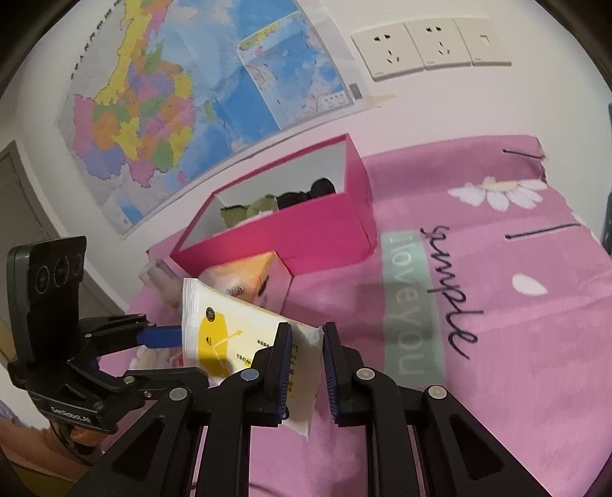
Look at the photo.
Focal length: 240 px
how far away is the pack located at [237, 337] from the camera in this shot
0.144 m or so.

So how far away from us is the open pink box located at [306, 237] in this picture?
Approximately 0.247 m.

Going by depth from the camera, is the point at [367, 290] the nearer one relative to the point at [445, 184]? Write 1 for yes and 0 for no.
1

Is the point at [272, 303] in excess of 0.52 m from the lens? Write 1 for yes and 0 for no.
0

I'd like the distance from the camera to the point at [461, 352].
Its depth is about 0.139 m.

Compute the depth of the point at [118, 201] in camera coordinates.
About 0.569 m from the camera.

For this image, determine the depth of the point at [473, 232].
Roughly 0.210 m.

If you stretched a string from the open pink box located at [306, 237] straight to the pack located at [237, 337], how long would it be?
My estimate is 0.135 m.

